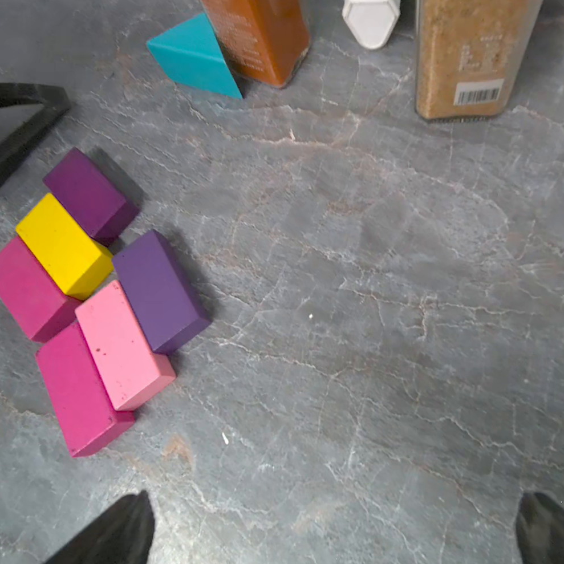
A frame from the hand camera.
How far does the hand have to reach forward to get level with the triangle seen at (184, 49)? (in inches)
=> Around 7.9 inches
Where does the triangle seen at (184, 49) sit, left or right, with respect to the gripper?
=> Left
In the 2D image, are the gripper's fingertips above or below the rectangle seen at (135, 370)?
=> Below
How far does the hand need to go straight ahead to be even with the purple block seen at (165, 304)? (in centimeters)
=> Around 11.6 centimeters
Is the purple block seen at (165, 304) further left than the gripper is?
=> Yes
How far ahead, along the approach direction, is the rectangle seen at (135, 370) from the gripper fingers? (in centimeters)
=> Around 9.5 centimeters
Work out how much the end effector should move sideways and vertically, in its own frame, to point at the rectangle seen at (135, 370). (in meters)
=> Left 0.103 meters / down 0.032 meters
